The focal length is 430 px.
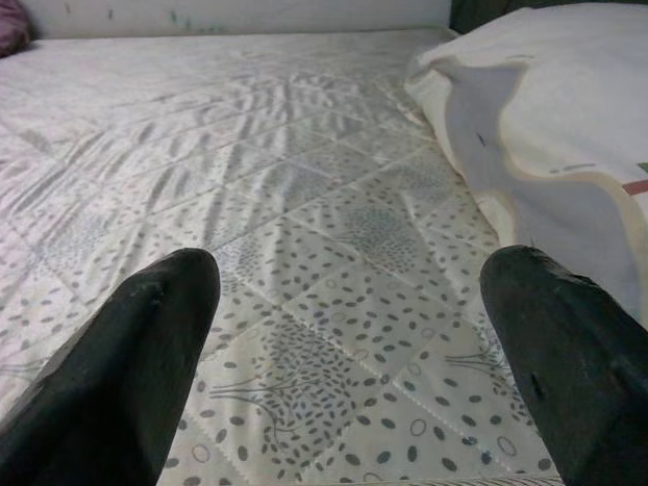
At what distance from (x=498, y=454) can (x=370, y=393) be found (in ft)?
0.251

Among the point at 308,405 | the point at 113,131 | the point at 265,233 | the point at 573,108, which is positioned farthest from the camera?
the point at 113,131

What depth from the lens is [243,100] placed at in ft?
2.435

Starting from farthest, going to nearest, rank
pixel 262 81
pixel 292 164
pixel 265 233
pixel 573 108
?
pixel 262 81 → pixel 292 164 → pixel 265 233 → pixel 573 108

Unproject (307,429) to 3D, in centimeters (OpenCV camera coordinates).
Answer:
(-0.9, 10.6, 24.2)

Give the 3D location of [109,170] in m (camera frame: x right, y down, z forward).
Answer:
(-0.265, -0.090, 0.526)

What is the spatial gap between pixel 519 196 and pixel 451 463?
0.210 m

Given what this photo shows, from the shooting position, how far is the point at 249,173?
510mm

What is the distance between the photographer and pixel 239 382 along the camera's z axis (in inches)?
10.48

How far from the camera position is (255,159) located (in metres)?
0.541

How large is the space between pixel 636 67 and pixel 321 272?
270 mm

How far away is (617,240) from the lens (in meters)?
0.237

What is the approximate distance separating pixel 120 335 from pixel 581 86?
358mm

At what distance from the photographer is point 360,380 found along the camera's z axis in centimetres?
26.8

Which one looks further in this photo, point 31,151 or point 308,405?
point 31,151

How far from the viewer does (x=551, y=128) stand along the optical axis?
1.023 ft

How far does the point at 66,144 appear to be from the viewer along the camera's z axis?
598 millimetres

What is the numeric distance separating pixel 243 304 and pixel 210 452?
0.114 m

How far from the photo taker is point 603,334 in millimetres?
63

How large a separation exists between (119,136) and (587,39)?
578 millimetres

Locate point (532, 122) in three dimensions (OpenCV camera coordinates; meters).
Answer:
(0.164, -0.095, 0.333)

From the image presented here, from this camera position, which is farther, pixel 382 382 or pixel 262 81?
pixel 262 81

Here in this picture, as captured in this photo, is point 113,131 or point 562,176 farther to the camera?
point 113,131
